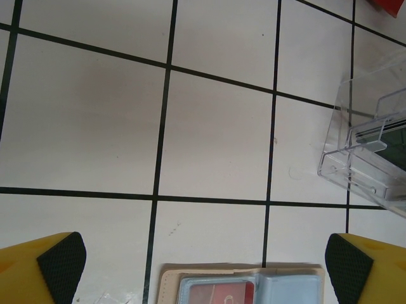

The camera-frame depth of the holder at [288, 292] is 8.2 in.
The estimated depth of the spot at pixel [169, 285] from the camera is 7.1 in.
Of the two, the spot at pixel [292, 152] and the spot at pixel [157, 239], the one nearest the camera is the spot at pixel [157, 239].
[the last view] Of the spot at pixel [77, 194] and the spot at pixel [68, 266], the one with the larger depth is the spot at pixel [77, 194].
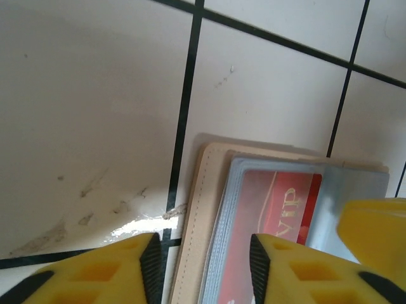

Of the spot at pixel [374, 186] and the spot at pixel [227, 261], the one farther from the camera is the spot at pixel [374, 186].
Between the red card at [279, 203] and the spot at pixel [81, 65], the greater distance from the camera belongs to the red card at [279, 203].
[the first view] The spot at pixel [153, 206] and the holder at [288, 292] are 5.4 in apart.
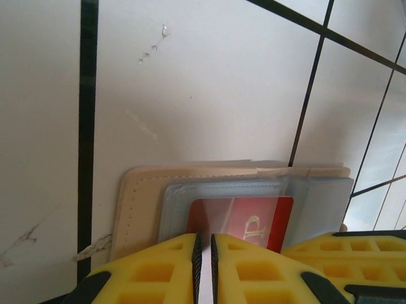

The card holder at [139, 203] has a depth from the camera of 3.1 in.
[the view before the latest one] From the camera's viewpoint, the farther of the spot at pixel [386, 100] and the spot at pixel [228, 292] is the spot at pixel [386, 100].
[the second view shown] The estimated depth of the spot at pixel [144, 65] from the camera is 3.6 in.
